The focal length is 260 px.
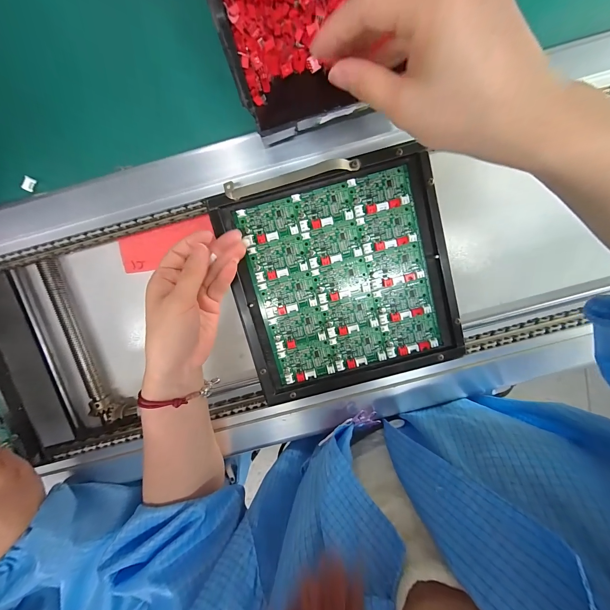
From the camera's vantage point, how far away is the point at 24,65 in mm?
249

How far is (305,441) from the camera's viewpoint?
322mm

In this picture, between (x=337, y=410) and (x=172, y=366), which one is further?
(x=337, y=410)

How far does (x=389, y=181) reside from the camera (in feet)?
0.884

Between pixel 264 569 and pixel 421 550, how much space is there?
0.127m

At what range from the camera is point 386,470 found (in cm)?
22.4

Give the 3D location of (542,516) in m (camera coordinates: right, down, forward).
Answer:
(0.143, 0.128, 0.159)

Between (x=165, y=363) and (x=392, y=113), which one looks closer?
(x=392, y=113)

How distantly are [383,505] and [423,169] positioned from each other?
0.975 feet

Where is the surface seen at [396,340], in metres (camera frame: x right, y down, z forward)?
(0.103, 0.040, 0.297)

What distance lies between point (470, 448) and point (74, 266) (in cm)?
50.6

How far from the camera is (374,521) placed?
18.4 cm

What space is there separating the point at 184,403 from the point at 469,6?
29.4 centimetres

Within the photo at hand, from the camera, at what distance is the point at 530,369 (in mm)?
302

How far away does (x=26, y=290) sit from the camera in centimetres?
34.8

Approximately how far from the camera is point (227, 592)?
19.2 cm

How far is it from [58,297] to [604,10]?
0.655m

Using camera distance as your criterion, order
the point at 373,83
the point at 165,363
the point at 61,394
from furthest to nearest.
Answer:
the point at 61,394, the point at 165,363, the point at 373,83

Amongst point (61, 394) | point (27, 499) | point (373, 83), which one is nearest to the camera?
point (373, 83)

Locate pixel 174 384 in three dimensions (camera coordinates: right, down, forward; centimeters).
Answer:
(-11.0, 6.7, 22.3)

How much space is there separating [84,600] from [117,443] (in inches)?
5.11

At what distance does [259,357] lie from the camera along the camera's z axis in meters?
0.291

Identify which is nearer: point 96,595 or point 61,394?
point 96,595
